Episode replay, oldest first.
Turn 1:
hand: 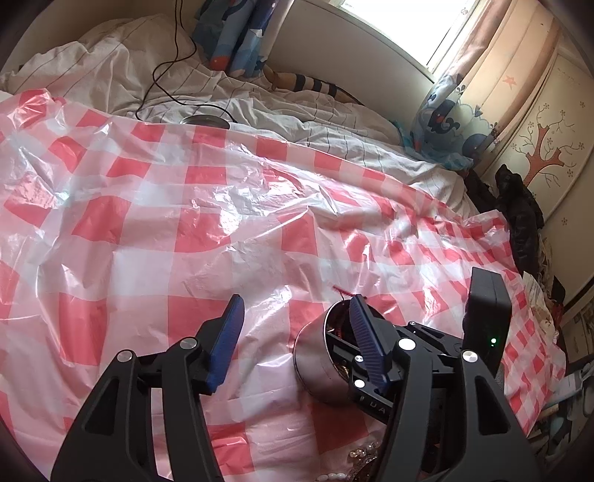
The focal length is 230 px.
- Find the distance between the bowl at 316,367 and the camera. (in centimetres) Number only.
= 16.3
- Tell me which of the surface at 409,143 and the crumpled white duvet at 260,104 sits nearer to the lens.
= crumpled white duvet at 260,104
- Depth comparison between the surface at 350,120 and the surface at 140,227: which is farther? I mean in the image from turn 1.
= surface at 350,120
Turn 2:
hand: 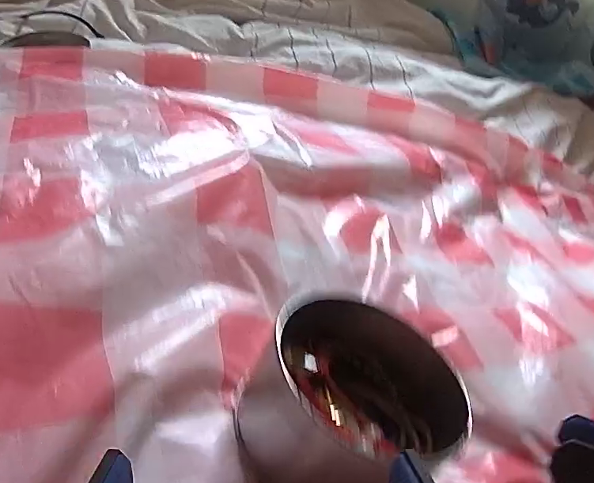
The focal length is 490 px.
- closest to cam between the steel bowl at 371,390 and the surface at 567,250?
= steel bowl at 371,390
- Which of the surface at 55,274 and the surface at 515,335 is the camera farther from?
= surface at 515,335
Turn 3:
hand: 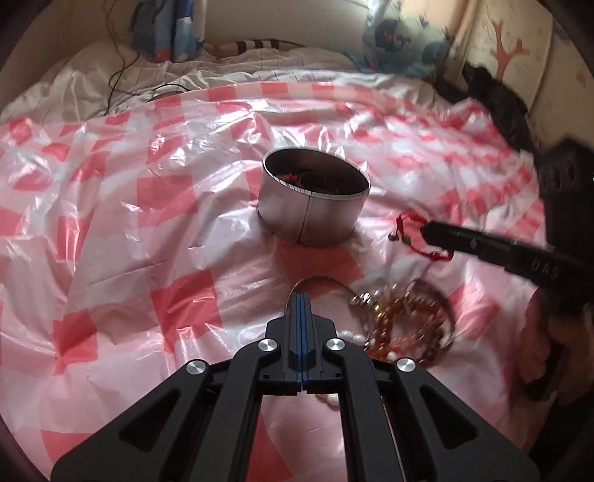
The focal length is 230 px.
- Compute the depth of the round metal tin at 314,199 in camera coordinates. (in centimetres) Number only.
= 16.4
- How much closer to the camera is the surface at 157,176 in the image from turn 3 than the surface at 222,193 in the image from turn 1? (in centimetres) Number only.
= 8.6
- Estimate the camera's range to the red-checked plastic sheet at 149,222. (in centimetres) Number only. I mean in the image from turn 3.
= 16.3
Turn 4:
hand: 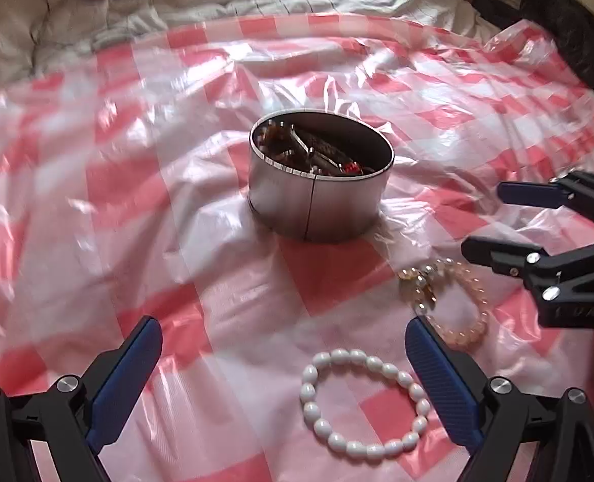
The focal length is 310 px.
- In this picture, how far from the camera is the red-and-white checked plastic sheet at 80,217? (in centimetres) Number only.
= 16.6
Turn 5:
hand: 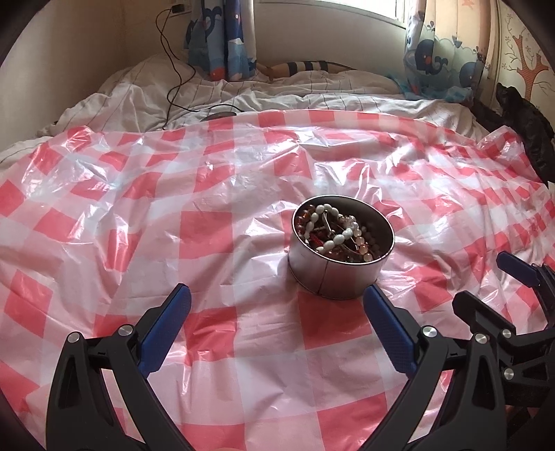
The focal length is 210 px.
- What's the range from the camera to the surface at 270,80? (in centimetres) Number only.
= 68.0
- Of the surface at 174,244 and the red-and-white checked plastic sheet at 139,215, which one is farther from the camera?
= red-and-white checked plastic sheet at 139,215
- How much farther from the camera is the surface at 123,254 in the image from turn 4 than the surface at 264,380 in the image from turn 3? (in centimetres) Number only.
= 10.0
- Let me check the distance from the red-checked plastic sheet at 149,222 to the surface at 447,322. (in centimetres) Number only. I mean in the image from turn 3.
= 27.0
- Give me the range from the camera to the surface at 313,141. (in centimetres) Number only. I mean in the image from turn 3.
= 31.6
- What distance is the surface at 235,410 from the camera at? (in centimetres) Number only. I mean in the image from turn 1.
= 13.7
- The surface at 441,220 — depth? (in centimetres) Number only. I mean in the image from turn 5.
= 23.1
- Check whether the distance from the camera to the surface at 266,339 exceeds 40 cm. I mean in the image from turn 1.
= No.
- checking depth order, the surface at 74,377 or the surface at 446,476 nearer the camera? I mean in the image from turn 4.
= surface at 74,377
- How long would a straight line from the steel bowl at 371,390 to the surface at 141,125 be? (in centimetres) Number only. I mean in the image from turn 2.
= 24.7
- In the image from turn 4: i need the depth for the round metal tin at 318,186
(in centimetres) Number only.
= 17.2
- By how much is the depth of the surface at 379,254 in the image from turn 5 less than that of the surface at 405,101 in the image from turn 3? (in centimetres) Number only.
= 37.3
